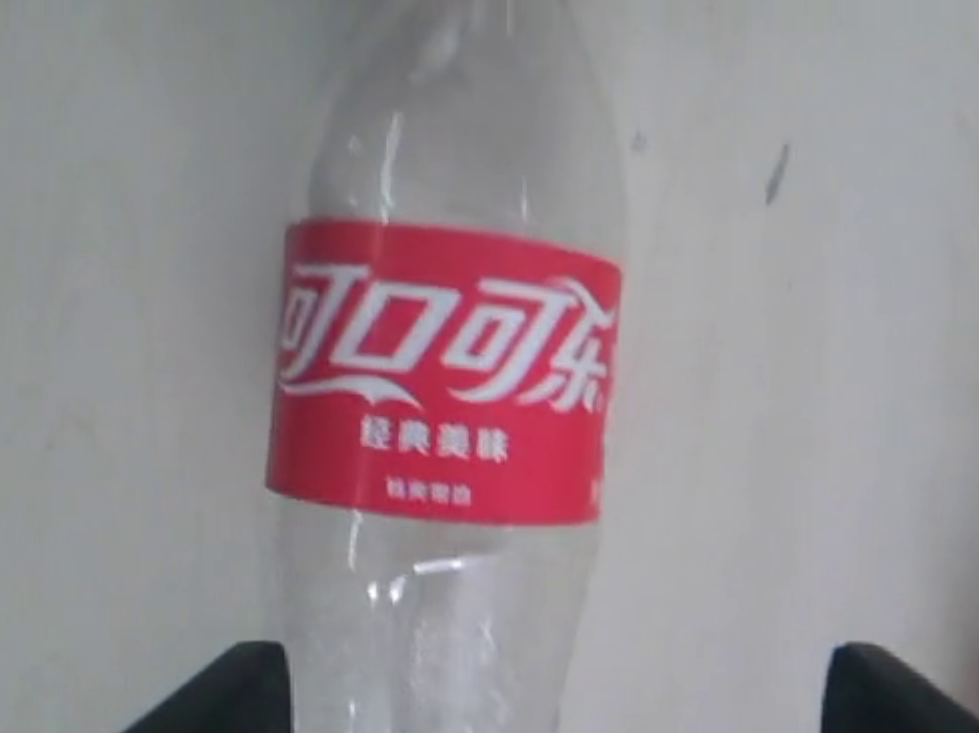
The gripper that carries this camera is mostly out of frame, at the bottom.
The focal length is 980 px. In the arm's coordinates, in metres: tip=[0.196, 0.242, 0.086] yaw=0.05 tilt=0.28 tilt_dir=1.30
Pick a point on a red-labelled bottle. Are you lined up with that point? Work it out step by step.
Red-labelled bottle: pixel (441, 403)
Going straight down, the gripper lands at: (510, 545)
Offset right in the image ≈ -0.016 m
Offset up in the image ≈ 0.036 m
Image right, in the arm's axes = (cos(yaw), sin(yaw)) = (cos(0.05), sin(0.05)) = (0.999, 0.050)
Image up, in the arm's axes = (-sin(yaw), cos(yaw)) = (-0.050, 0.999)
Move = offset right × image right + offset up × image up = -0.016 × (0.999, 0.050) + 0.036 × (-0.050, 0.999) = (-0.018, 0.035) m
Goal = tip + move = (0.196, 0.242) + (-0.018, 0.035) = (0.178, 0.277) m
Distance to move = √((-0.018)² + 0.035²) = 0.039 m
Lined up (within 0.02 m)? 0.039 ≥ 0.02, so no
